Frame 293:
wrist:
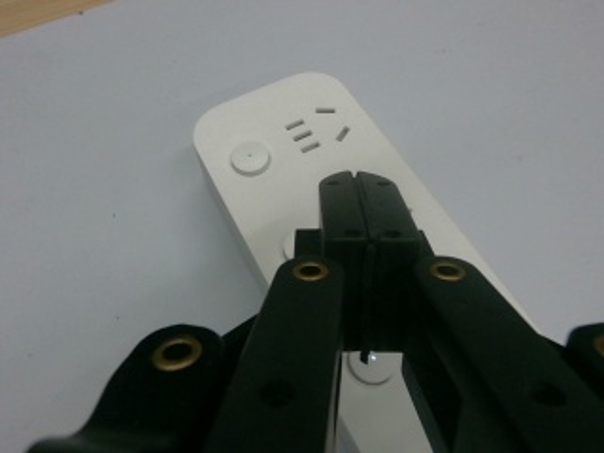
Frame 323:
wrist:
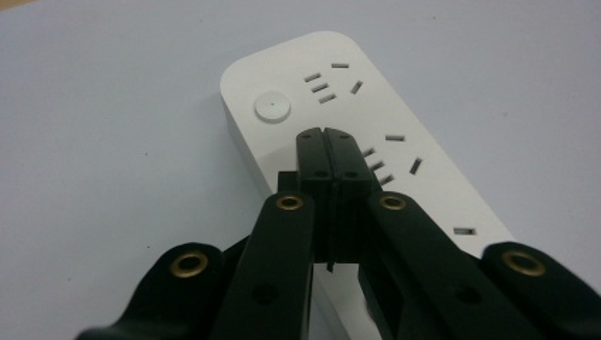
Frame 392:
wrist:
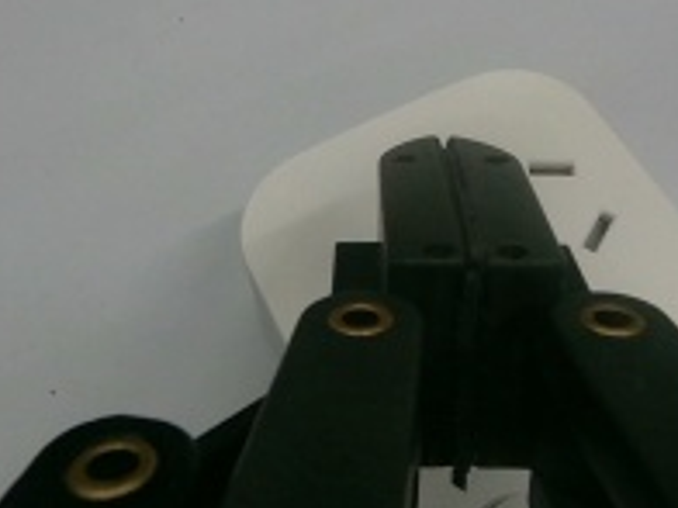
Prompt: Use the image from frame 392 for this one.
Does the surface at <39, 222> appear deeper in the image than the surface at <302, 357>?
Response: yes

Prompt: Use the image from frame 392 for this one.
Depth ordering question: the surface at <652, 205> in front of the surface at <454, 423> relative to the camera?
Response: no

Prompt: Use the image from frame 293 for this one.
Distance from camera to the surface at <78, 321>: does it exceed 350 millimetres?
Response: no

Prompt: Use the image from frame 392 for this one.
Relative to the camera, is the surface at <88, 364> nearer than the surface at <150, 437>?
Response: no

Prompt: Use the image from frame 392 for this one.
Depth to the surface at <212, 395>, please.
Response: About 145 millimetres from the camera.

